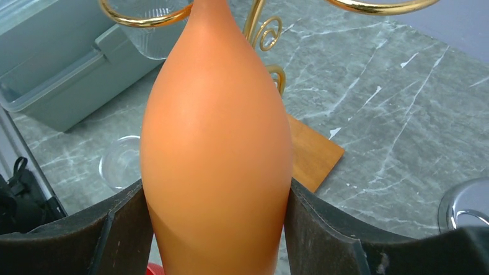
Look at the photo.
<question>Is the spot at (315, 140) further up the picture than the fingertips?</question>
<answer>Yes.</answer>
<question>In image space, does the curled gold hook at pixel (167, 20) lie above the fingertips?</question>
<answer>Yes.</answer>
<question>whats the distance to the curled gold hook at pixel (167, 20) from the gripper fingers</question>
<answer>8.4 centimetres.</answer>
